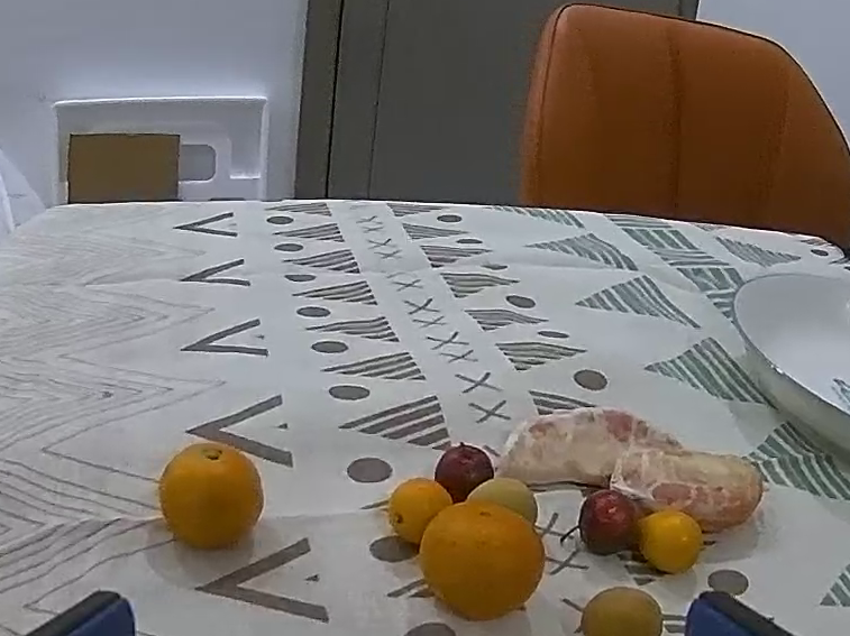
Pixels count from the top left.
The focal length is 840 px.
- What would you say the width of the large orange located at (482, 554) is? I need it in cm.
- 4 centimetres
